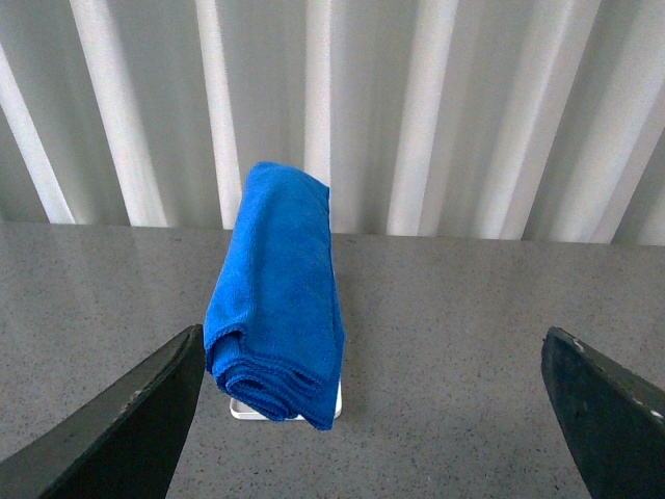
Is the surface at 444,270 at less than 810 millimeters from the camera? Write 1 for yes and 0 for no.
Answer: 1
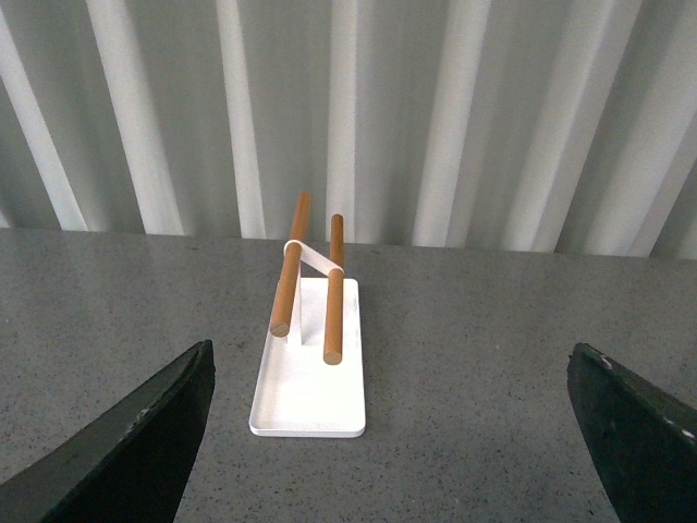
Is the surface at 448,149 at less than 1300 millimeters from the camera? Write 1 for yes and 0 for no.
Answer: 1
